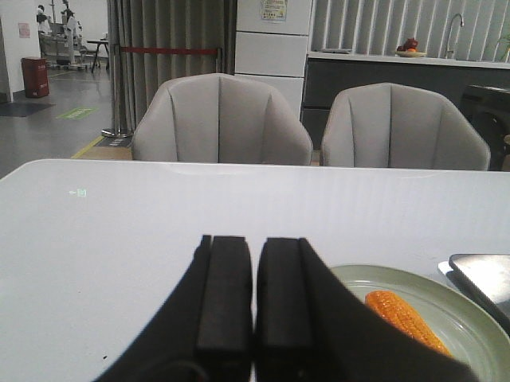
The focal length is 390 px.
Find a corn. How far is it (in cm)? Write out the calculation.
Location: (402, 317)
Endpoints: (371, 292), (447, 349)
Apparent size = sqrt((447 - 371)^2 + (349 - 292)^2) = 95 px
Actual size: about 8.3 cm
Depth = focal length * actual size / apparent size = 390 * 8.3 / 95 = 34.1 cm
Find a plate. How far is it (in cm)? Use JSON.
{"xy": [469, 326], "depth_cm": 38.2}
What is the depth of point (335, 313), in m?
0.076
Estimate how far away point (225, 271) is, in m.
0.094
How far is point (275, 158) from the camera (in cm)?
112.2
